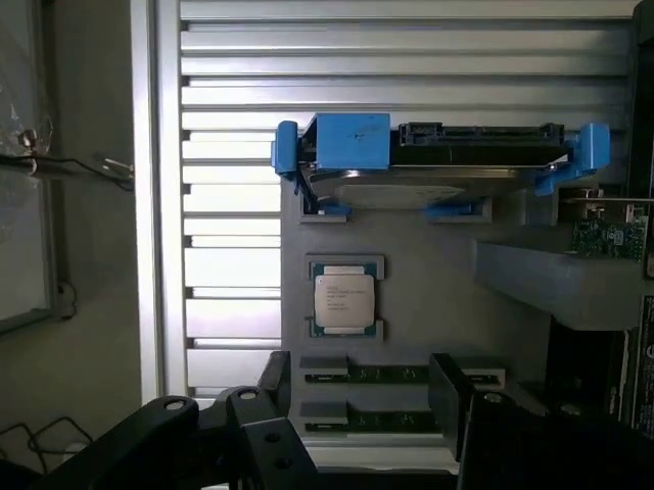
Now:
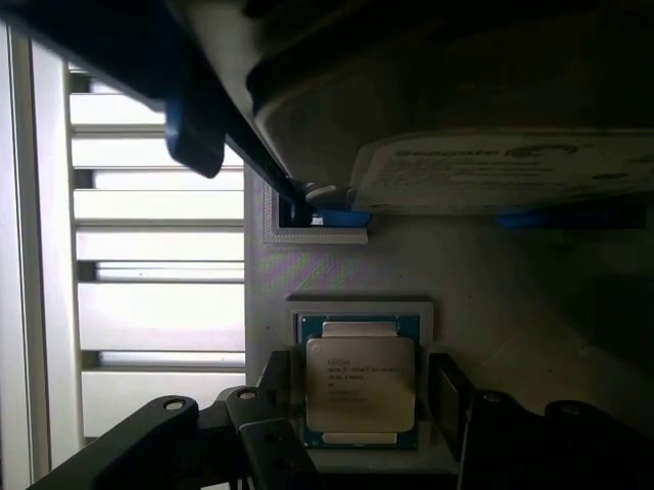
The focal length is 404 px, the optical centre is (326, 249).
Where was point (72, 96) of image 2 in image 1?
[184, 143]
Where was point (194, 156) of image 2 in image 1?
[296, 192]
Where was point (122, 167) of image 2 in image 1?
[211, 182]
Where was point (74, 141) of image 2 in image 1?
[184, 168]
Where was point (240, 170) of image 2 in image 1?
[278, 184]
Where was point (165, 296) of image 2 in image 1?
[235, 255]
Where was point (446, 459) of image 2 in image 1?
[392, 344]
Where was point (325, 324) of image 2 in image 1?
[325, 267]
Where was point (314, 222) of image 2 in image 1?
[319, 212]
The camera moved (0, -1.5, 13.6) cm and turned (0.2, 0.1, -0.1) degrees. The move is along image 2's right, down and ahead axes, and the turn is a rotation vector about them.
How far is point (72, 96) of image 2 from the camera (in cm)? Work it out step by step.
Same point in image 1: (184, 143)
Lens distortion: small
Without the rotation = (184, 143) rotated by (-0.2, -0.1, 0.1) degrees = (184, 144)
Disparity in x = 184 - 72 = 112 px
Pixels from centre = 184 - 326 = -142 px
Depth = (focal length × move right - pixels from centre × move ahead) / disparity = (404 × 0 - (-142) × 13.6) / 112 = (0 - (-1931.2)) / 112 = 1931.2 / 112 = 17.2 cm
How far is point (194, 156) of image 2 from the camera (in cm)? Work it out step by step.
Same point in image 1: (296, 192)
Lens distortion: small
Without the rotation = (296, 192) rotated by (-0.2, -0.1, 0.1) degrees = (295, 193)
Disparity in x = 295 - 194 = 101 px
Pixels from centre = 295 - 326 = -31 px
Depth = (focal length × move right - pixels from centre × move ahead) / disparity = (404 × 0 - (-31) × 13.6) / 101 = (0 - (-421.6)) / 101 = 421.6 / 101 = 4.2 cm
